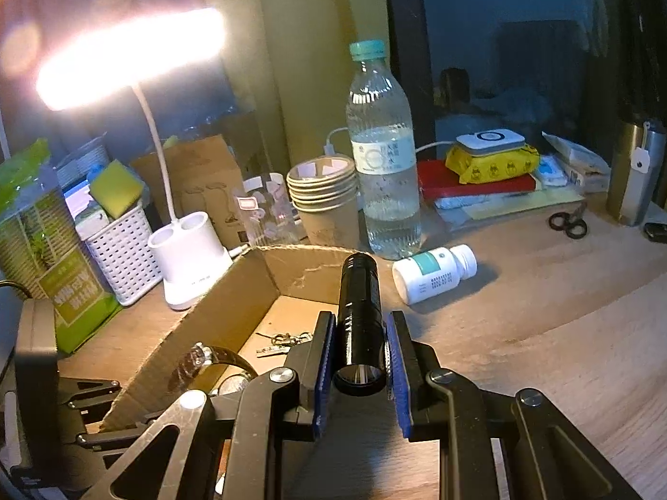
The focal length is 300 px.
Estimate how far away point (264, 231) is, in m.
0.314
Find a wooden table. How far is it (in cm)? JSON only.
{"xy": [580, 336], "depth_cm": 20.1}
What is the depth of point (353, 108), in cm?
25.4
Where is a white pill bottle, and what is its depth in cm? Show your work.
Position in the image: (431, 274)
Edge pixels: (428, 251), (443, 292)
Apparent size = √((443 − 428)² + (292 − 251)²) = 44 px
Physical size ≈ 4.1 cm
Distance = focal length × physical size ÷ apparent size = 300 × 4.1 ÷ 44 = 28.0 cm
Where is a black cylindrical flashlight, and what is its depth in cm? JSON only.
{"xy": [360, 307], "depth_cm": 12.3}
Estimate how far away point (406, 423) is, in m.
0.066
